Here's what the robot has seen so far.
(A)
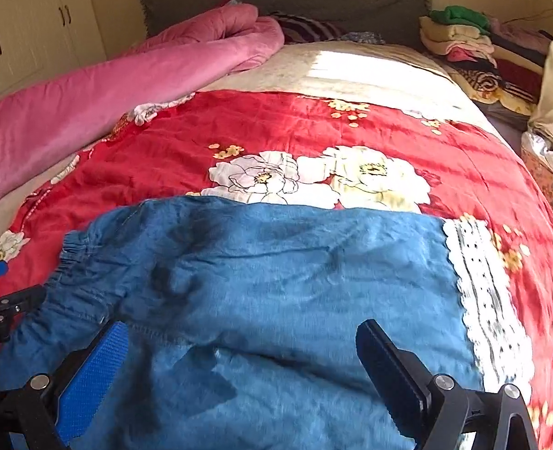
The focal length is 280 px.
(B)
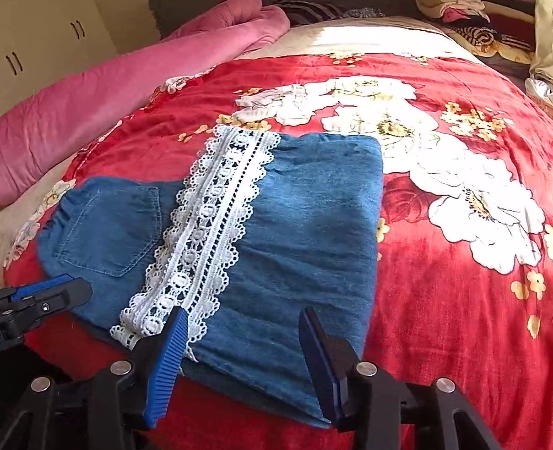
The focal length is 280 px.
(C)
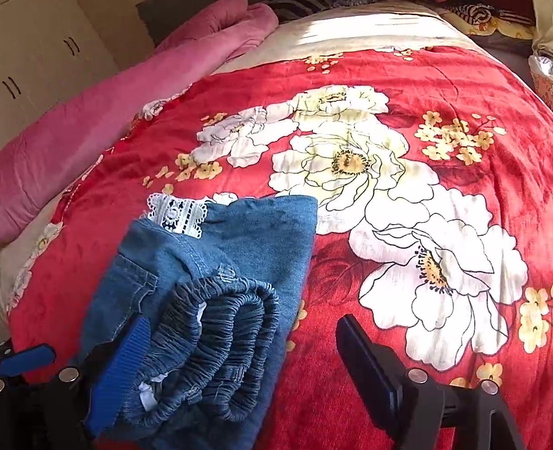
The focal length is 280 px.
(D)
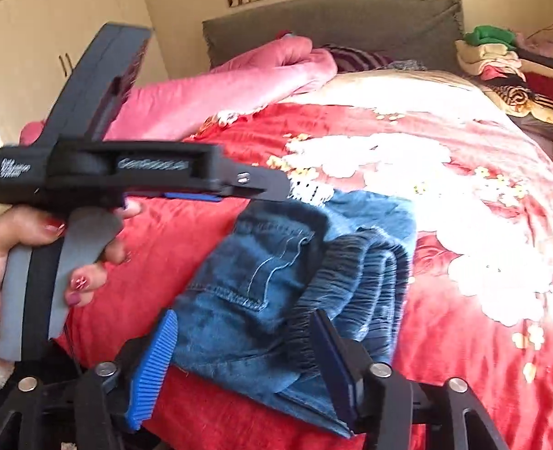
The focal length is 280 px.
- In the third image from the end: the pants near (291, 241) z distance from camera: 192 mm
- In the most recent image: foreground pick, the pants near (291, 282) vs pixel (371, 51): The pants near (291, 282)
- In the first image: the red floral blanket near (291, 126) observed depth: 468 mm
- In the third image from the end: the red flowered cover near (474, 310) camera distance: 144 mm
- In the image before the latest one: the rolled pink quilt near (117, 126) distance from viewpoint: 649 mm
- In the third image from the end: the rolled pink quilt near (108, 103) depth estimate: 602 mm
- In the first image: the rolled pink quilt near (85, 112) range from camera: 505 mm
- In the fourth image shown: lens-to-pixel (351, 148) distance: 452 mm
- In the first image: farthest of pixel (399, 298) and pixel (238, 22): Pixel (238, 22)
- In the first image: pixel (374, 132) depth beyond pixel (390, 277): 211 mm
